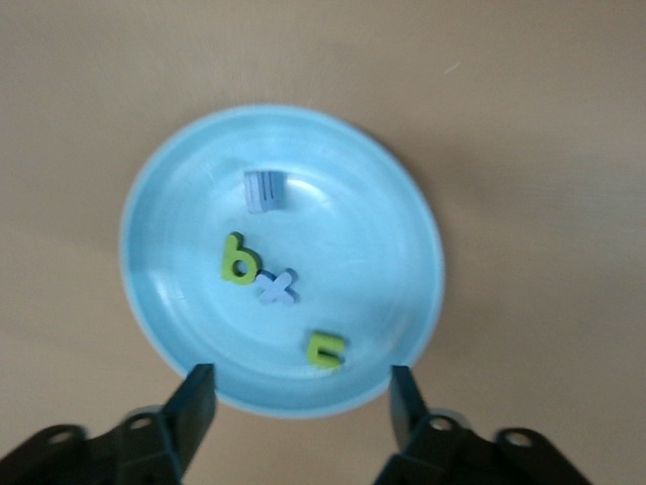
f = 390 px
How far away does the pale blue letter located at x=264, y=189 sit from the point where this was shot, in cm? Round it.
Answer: 24
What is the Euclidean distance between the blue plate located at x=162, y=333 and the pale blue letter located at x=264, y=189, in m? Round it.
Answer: 0.12
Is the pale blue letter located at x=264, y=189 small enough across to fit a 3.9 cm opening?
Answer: yes
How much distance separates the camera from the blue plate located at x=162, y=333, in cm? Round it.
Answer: 26
